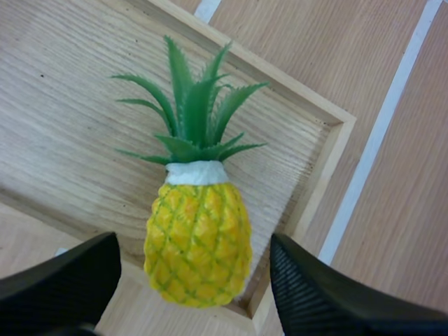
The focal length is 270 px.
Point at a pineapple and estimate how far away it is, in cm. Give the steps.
Position in the image: (199, 224)
Opposite edges: (186, 305), (189, 68)
Size in the image = √((189 - 186)² + (305 - 68)²) = 237 px
Physical size ≈ 11.5 cm
Depth = focal length × physical size / size in the image = 270 × 11.5 / 237 = 13.1 cm
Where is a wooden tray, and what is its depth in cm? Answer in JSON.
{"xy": [329, 175], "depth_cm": 18.1}
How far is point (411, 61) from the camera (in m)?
0.23
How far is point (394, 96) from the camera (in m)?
0.22
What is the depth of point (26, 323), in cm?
6.4
